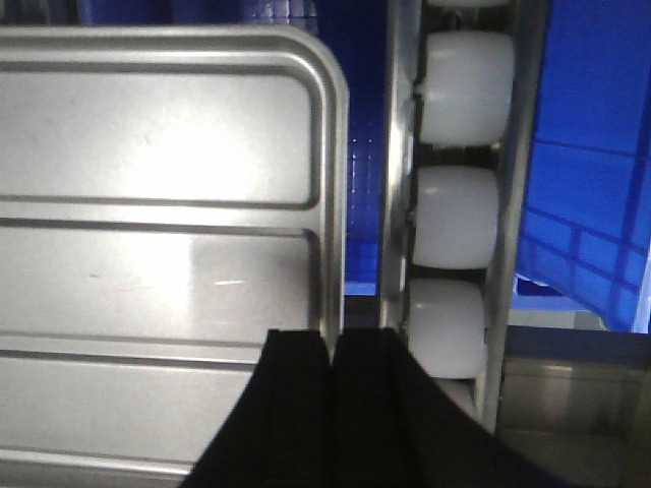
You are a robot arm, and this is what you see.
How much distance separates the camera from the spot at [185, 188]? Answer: The camera is 5.4 in from the spot at [185, 188].
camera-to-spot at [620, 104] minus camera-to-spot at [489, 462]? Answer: The spot at [620, 104] is 11.7 in farther back.
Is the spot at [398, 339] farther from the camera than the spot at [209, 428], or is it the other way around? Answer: The spot at [209, 428], by depth.
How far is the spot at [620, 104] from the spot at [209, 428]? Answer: About 14.0 in, straight-line.
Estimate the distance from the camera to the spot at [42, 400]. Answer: 6.3 in from the camera.
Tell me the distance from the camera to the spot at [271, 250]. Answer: It's about 5.5 in away.
